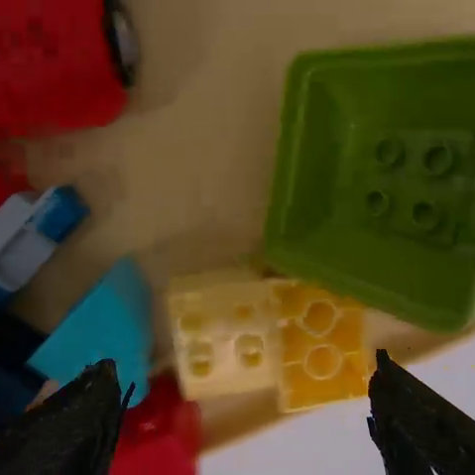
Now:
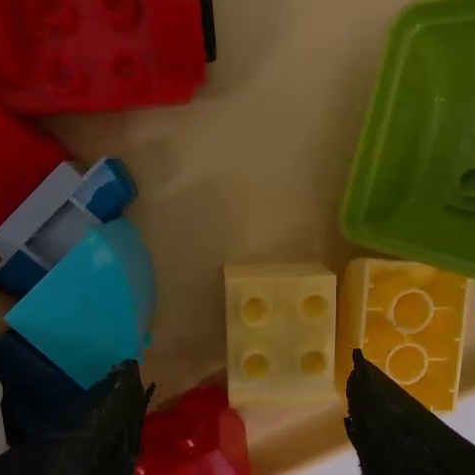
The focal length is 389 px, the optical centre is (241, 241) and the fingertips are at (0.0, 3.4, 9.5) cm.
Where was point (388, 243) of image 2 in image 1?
[299, 265]
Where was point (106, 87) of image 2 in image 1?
[34, 111]
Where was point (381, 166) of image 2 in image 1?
[295, 192]
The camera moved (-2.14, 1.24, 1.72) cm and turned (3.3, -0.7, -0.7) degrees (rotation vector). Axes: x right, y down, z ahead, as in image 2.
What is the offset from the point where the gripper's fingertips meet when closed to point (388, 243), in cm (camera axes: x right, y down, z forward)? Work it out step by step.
Same point in image 1: (299, 265)
Lens distortion: small
Without the rotation = (299, 265) rotated by (-3.3, 0.7, 0.7) degrees = (304, 288)
Parallax in x = 304 - 388 = -84 px
Pixels from centre = 304 - 241 = 63 px
Depth = (focal length * move right - pixels from centre * move ahead) / parallax = (389 * (-2.14) - 63 * 1.72) / (-84) = (-832.46 - 108.36) / (-84) = -940.82 / (-84) = 11.2 cm
Right of the camera = (x - centre x) * depth / focal length = (388 - 241) * 11.2 / 389 = 4.2 cm
Down from the camera = (y - centre y) * depth / focal length = (243 - 241) * 11.2 / 389 = 0.1 cm
Offset = (right, down, depth) - fingertips = (4.2, 0.1, 11.2) - (0.0, 3.4, 9.5) = (4.2, -3.3, 1.7) cm
Would the fingertips close on that exact spot? no
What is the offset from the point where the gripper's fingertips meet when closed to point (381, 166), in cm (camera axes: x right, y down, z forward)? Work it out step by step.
Same point in image 1: (295, 192)
Lens distortion: small
Without the rotation = (295, 192) rotated by (-3.3, 0.7, 0.7) degrees = (300, 215)
Parallax in x = 300 - 381 = -81 px
Pixels from centre = 300 - 241 = 59 px
Depth = (focal length * move right - pixels from centre * move ahead) / parallax = (389 * (-2.14) - 59 * 1.72) / (-81) = (-832.46 - 101.48) / (-81) = -933.94 / (-81) = 11.5 cm
Right of the camera = (x - centre x) * depth / focal length = (381 - 241) * 11.5 / 389 = 4.1 cm
Down from the camera = (y - centre y) * depth / focal length = (166 - 241) * 11.5 / 389 = -2.2 cm
Offset = (right, down, depth) - fingertips = (4.1, -2.2, 11.5) - (0.0, 3.4, 9.5) = (4.1, -5.6, 2.0) cm
Would the fingertips close on that exact spot? no
